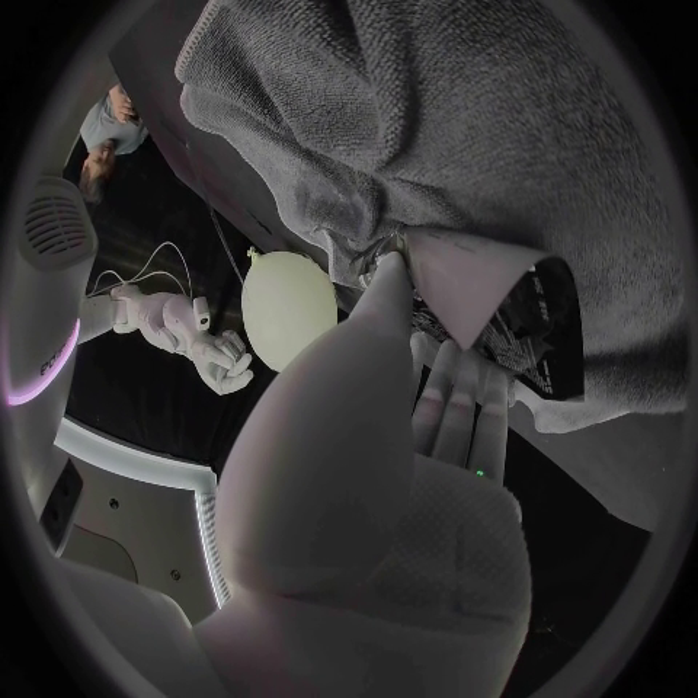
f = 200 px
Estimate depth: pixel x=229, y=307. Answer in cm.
approximately 109 centimeters
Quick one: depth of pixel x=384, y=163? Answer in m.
approximately 0.05 meters
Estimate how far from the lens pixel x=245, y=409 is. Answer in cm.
approximately 132 centimeters
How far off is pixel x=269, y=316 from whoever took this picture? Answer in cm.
approximately 26 centimeters
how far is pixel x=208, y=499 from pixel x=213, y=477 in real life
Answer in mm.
approximately 203 millimeters
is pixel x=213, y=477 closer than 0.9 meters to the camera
no
